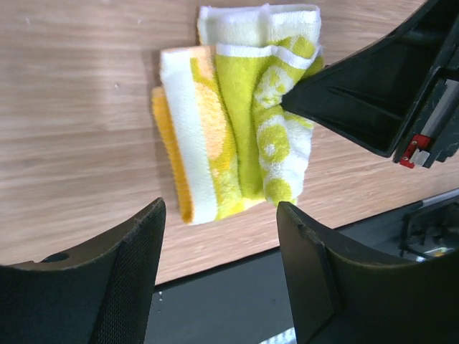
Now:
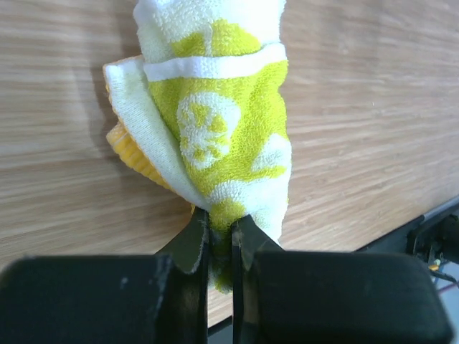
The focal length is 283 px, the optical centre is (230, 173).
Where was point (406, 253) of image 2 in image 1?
[400, 234]
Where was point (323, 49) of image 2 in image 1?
hidden
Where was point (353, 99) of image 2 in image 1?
hidden
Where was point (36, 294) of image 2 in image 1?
on the gripper
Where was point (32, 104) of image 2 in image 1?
[67, 92]
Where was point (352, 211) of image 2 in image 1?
[337, 189]
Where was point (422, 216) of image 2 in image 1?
[420, 202]
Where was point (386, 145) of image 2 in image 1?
hidden
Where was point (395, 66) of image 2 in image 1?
hidden
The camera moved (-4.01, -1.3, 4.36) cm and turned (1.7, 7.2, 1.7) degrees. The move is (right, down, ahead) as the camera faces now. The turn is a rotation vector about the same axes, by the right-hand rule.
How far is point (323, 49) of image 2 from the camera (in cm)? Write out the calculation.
Match in image 1: hidden, so can't triangulate
Depth by eye ≈ 19.8 cm
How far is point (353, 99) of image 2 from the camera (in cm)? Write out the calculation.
Match in image 1: hidden, so can't triangulate
Depth by eye ≈ 23.0 cm
